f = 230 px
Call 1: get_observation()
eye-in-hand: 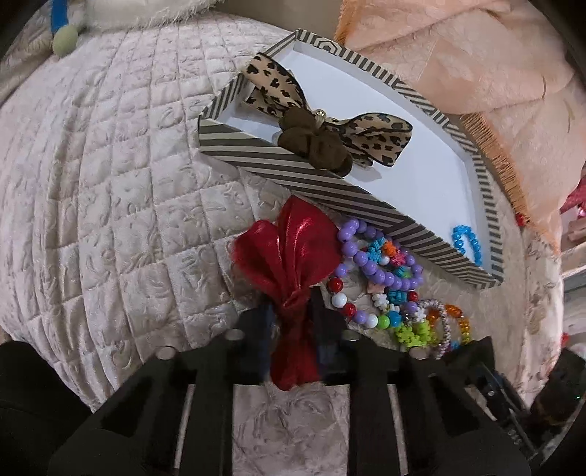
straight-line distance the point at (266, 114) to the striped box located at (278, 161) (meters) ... 0.070
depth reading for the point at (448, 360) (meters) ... 0.136
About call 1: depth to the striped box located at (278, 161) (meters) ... 0.127
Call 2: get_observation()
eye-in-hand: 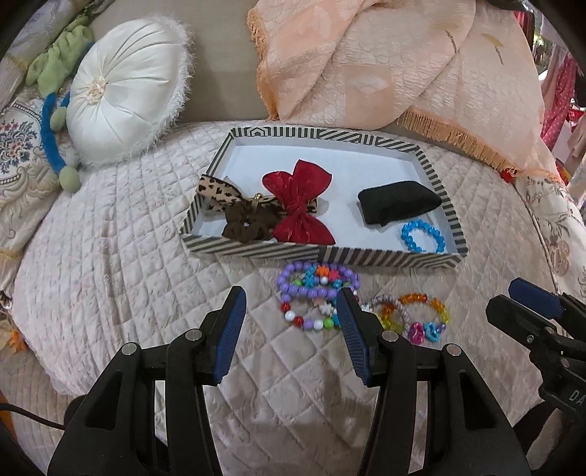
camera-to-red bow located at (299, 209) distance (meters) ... 0.242
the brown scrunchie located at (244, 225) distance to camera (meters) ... 0.212
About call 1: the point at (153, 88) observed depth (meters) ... 0.149
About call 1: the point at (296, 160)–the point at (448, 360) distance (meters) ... 0.196
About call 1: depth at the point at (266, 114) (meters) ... 0.166
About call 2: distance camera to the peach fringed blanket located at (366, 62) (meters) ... 0.314
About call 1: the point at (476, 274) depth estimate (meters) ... 0.166
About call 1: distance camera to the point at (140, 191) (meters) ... 0.121
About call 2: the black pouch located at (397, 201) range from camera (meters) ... 0.254
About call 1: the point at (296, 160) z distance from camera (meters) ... 0.122
